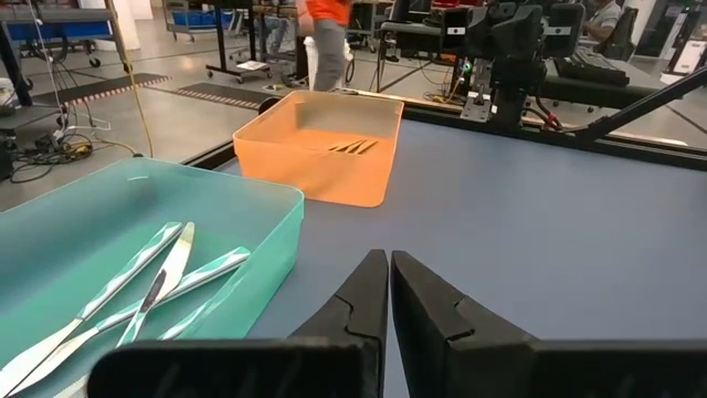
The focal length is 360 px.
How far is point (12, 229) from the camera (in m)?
0.255
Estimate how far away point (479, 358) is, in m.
0.048
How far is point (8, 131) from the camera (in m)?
2.347
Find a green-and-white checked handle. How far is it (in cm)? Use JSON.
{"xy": [170, 230], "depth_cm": 33.1}
